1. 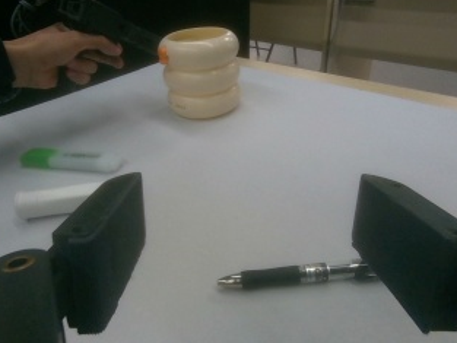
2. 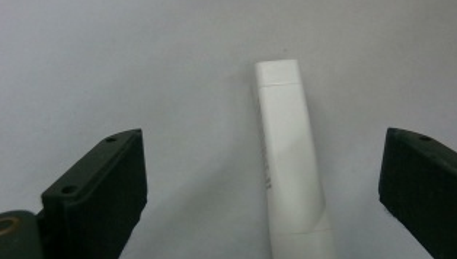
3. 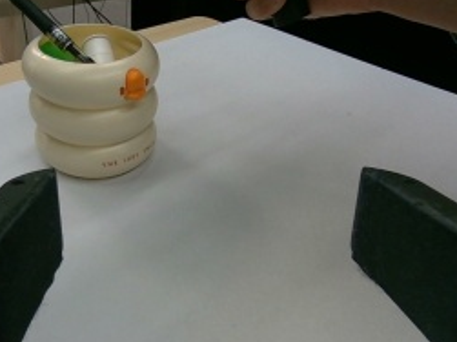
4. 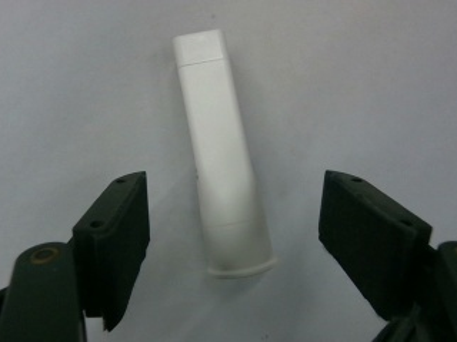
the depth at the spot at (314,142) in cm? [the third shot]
40.7 centimetres.
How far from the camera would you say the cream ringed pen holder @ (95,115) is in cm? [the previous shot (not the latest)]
27.3 centimetres.
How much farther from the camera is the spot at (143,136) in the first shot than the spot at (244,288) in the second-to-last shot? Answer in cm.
14.2 centimetres.
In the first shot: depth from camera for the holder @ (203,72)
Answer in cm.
38.5 centimetres.
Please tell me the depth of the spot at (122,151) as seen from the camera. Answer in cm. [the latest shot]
12.8 centimetres.
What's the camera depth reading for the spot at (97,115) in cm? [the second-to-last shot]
27.3 centimetres.
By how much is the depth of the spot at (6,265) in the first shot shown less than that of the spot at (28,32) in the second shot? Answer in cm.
9.8 centimetres.
